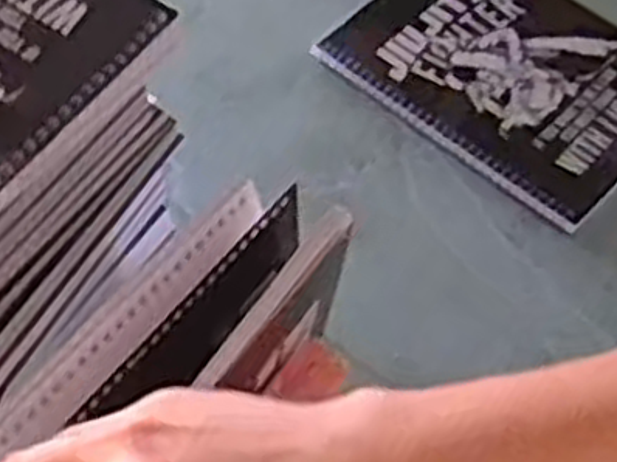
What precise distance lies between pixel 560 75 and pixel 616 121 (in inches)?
1.79

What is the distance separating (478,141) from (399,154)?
5.0 centimetres

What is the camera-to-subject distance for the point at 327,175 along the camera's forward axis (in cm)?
62.4

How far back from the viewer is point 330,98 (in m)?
0.667

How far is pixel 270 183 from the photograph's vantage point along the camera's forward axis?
24.54 inches

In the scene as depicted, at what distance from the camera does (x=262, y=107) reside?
0.651 metres

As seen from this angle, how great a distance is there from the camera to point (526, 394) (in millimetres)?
361

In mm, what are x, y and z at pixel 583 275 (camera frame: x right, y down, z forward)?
(152, 24, 617)

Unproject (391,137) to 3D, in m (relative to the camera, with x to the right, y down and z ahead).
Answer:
(0.049, -0.056, 0.655)

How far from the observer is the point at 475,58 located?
0.693 metres

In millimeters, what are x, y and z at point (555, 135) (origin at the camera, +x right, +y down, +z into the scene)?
(149, -58, 666)

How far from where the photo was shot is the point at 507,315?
0.592m

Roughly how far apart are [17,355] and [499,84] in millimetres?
351

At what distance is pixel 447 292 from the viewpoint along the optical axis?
1.936 feet

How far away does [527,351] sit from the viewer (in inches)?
23.10

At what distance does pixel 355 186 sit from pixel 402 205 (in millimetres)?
28
